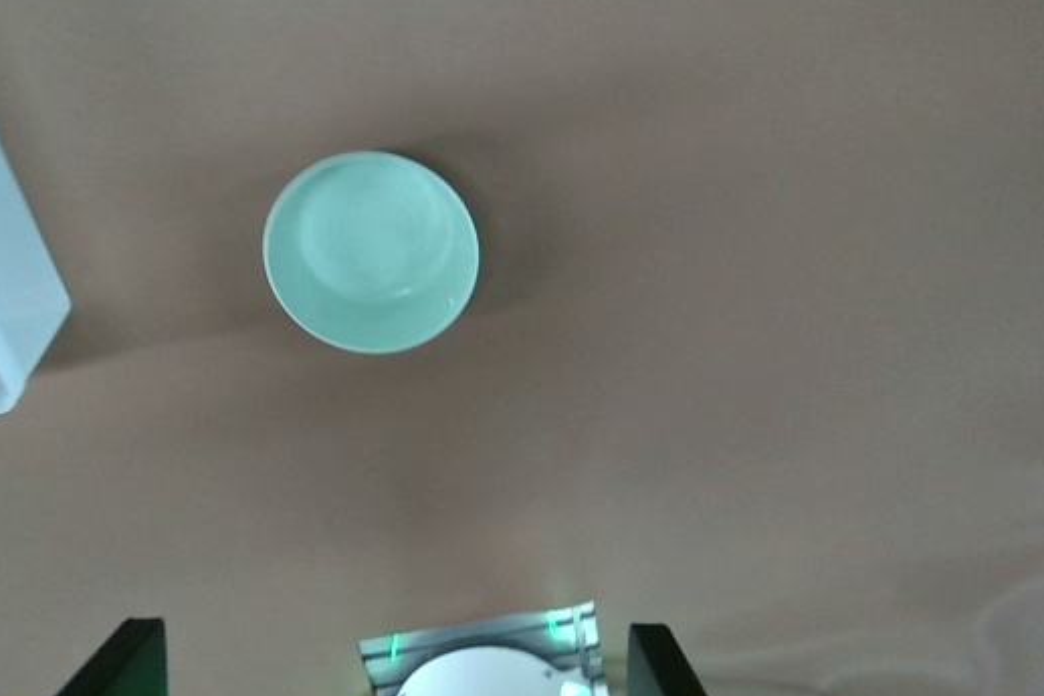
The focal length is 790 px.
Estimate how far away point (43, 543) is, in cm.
57.8
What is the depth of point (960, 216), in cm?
48.5
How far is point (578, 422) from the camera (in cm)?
54.7
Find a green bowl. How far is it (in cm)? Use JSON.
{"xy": [370, 239], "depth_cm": 47.6}
